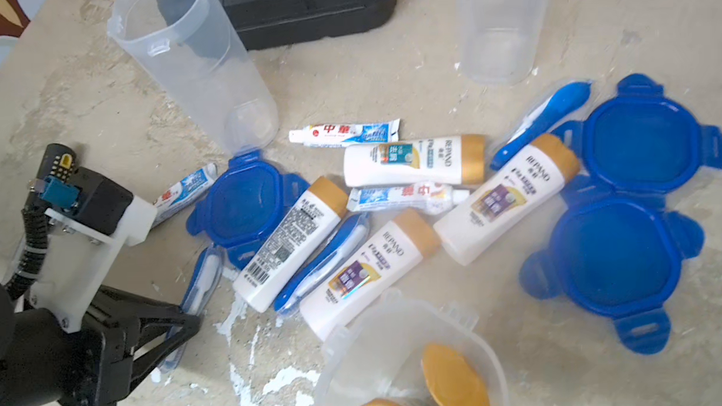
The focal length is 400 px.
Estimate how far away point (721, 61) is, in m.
0.329
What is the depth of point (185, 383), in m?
0.340
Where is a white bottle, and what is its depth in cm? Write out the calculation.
Location: (543, 167)
Endpoints: (444, 249), (567, 148)
Size in the image = √((567 - 444)² + (249 - 148)²) = 159 px
Physical size ≈ 12.1 cm
Distance = focal length × physical size / size in the image = 400 × 12.1 / 159 = 30.4 cm
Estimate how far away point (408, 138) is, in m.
0.369
